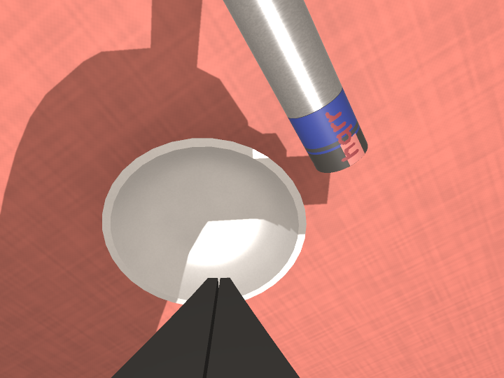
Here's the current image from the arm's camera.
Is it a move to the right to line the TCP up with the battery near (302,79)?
Yep.
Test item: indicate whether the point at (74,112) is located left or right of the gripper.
left
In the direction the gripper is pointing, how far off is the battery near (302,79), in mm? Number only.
30
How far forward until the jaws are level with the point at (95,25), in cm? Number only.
4.7
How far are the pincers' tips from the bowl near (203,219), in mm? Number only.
46
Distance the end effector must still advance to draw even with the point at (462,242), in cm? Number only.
5.7
